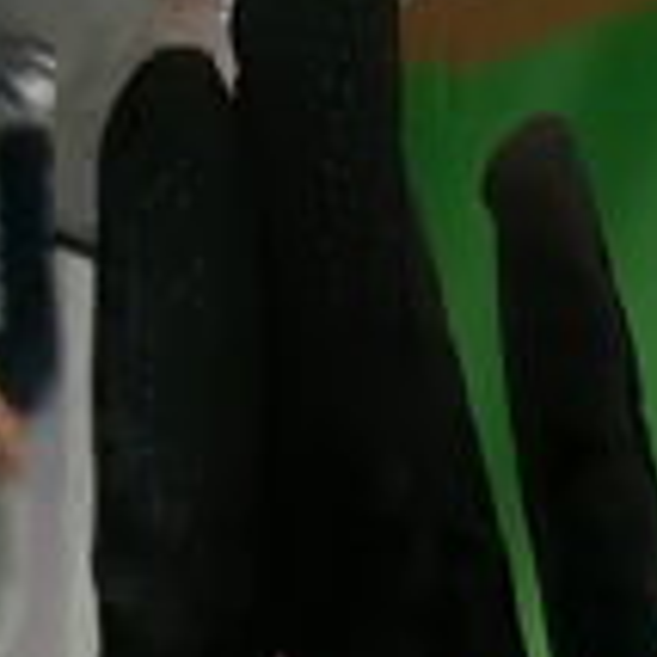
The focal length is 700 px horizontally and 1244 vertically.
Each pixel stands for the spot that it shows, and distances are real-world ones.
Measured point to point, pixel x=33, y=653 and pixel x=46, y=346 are 1.04 m apart.
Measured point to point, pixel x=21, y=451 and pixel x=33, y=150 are 0.46 m apart.
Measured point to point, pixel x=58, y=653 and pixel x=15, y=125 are 1.22 m apart.
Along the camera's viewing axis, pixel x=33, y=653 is 2.78 m out.
